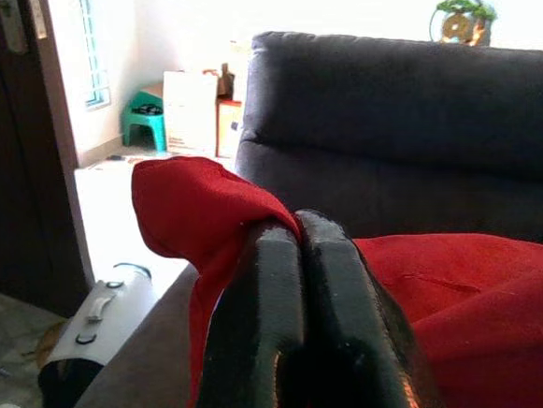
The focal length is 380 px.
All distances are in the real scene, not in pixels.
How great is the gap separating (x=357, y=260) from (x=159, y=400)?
402 mm

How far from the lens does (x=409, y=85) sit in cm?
63.0

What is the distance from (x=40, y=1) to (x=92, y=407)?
2.763 feet

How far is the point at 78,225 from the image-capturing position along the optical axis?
40.01 inches

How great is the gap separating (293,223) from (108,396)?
403 mm

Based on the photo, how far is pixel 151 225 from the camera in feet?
0.372

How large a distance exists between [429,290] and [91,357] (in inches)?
34.79

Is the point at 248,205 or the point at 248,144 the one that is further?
the point at 248,144

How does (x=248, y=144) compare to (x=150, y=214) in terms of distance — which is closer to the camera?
(x=150, y=214)

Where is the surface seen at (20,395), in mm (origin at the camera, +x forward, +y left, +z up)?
(909, 617, -470)

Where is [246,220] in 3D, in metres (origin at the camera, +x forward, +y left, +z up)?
(0.090, 0.006, -0.004)

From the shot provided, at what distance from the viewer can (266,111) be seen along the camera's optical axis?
28.18 inches

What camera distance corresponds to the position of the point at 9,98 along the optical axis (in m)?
0.913

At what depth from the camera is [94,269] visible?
1.197 meters

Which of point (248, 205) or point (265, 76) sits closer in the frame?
point (248, 205)

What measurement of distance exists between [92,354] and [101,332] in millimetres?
57

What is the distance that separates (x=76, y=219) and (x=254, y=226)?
106.2 centimetres

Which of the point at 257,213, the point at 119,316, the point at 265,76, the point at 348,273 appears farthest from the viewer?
the point at 119,316

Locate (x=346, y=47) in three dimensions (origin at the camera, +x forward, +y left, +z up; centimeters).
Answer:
(65.6, -13.0, 27.3)

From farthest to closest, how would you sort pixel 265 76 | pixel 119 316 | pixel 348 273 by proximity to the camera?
pixel 119 316, pixel 265 76, pixel 348 273

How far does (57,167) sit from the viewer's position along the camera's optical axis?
948 mm

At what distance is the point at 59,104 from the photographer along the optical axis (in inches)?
35.21

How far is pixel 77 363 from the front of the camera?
0.829 metres
